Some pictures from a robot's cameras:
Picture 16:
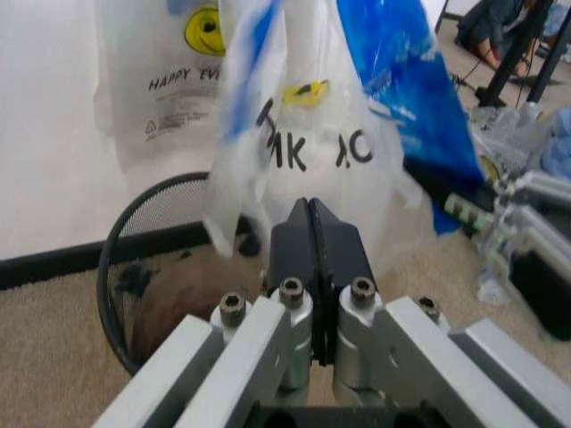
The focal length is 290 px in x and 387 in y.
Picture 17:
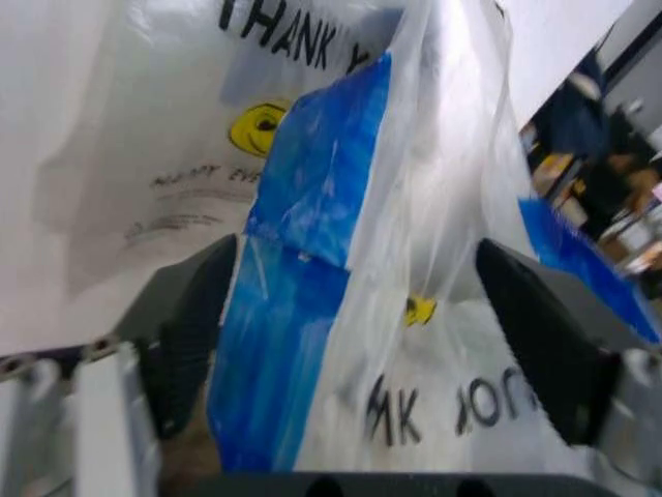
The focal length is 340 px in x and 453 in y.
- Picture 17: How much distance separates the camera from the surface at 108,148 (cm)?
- That's 25.9 cm.
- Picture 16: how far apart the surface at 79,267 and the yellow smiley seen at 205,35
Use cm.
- They're about 40.8 cm apart.
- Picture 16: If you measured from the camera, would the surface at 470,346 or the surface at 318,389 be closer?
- The surface at 470,346 sits closer.
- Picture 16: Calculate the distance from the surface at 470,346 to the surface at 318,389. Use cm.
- Roughly 48.8 cm.
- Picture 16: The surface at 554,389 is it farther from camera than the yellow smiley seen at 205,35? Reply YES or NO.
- NO
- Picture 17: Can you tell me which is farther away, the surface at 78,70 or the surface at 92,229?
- The surface at 92,229 is more distant.
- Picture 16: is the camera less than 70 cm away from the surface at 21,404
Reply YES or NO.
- YES
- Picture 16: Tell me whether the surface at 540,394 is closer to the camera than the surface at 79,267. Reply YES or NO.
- YES
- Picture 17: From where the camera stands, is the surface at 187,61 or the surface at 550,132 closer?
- The surface at 187,61 is closer.
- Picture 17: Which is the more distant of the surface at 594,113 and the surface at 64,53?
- The surface at 594,113 is more distant.
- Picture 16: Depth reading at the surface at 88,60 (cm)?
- Its depth is about 39.2 cm.
